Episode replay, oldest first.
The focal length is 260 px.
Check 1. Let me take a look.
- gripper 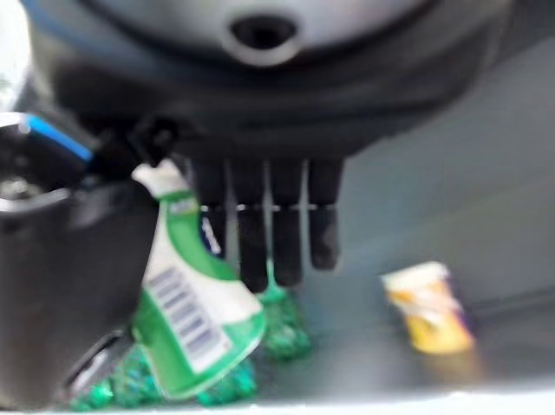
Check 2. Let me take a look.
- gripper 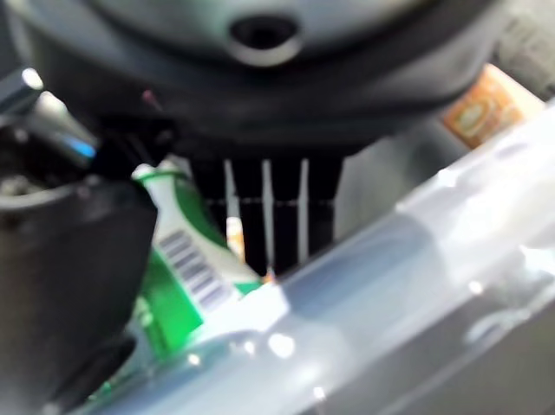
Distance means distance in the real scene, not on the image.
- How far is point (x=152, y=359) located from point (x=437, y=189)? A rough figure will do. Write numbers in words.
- Thirteen centimetres
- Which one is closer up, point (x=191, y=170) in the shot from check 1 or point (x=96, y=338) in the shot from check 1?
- Point (x=96, y=338) in the shot from check 1
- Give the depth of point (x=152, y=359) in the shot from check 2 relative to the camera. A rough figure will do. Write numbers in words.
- Ten centimetres
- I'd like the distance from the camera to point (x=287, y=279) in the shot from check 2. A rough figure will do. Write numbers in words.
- Ten centimetres
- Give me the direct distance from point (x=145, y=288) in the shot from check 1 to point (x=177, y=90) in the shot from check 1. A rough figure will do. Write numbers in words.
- Six centimetres
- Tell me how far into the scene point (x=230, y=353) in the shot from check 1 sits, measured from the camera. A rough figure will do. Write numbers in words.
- Eight centimetres
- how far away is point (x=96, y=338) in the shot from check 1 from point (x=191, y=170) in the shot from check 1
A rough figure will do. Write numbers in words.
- Six centimetres
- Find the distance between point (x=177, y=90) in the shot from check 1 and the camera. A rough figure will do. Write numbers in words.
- Five centimetres
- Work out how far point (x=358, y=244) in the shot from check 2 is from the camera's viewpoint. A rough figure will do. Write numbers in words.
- Ten centimetres
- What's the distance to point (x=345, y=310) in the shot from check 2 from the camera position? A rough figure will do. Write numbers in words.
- Nine centimetres
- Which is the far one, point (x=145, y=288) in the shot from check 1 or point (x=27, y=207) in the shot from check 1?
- Point (x=145, y=288) in the shot from check 1
